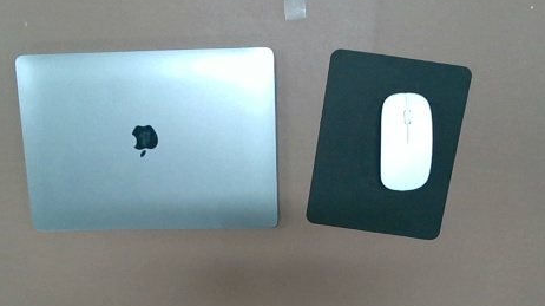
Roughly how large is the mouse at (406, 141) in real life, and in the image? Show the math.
Real span ≈ 11.2 cm
Edges: (406, 92), (406, 190)
Span in the image = 190 − 92 = 98 px
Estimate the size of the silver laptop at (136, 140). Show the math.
Real span ≈ 30.1 cm
Edges: (24, 143), (275, 137)
Span in the image = √((275 − 24)² + (143 − 137)²) = 251 px
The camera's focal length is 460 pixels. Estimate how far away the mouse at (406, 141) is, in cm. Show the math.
Depth = focal length × real span / span in the image = 460 × 11.2 / 98 = 52.6 cm
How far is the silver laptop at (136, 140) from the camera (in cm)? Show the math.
Depth = focal length × real span / span in the image = 460 × 30.1 / 251 = 55.2 cm
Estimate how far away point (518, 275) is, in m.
0.557
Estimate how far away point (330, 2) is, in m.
0.514
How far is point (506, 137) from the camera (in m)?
0.531
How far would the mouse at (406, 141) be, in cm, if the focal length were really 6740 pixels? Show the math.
Depth = focal length × real span / span in the image = 6740 × 11.2 / 98 = 770.3 cm
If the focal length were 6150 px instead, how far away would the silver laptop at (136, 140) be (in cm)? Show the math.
Depth = focal length × real span / span in the image = 6150 × 30.1 / 251 = 737.5 cm
